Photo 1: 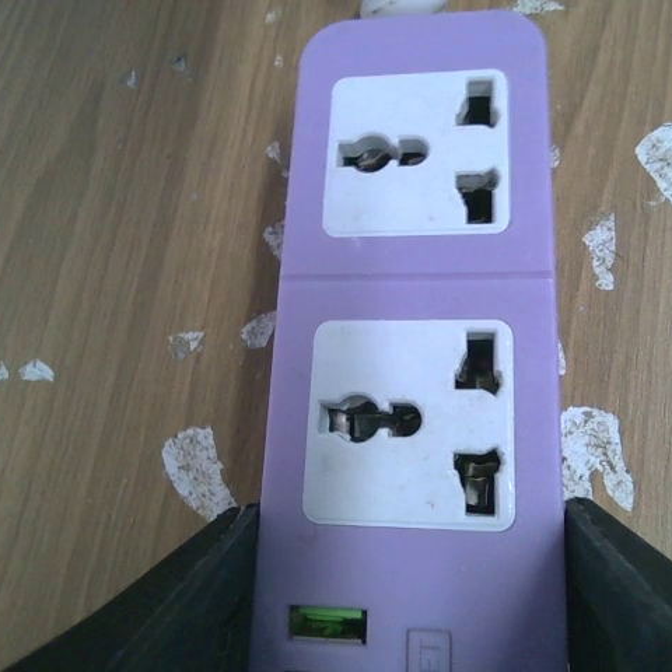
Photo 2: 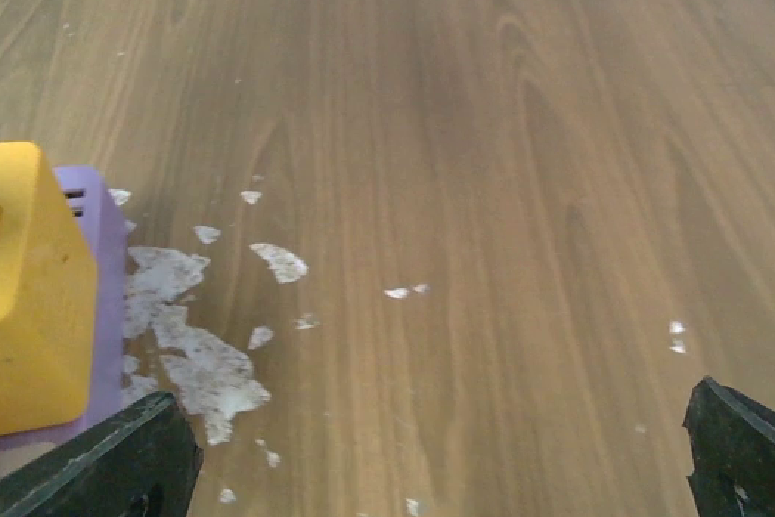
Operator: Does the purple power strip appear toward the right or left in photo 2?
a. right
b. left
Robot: b
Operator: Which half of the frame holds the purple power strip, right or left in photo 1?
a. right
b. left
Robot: a
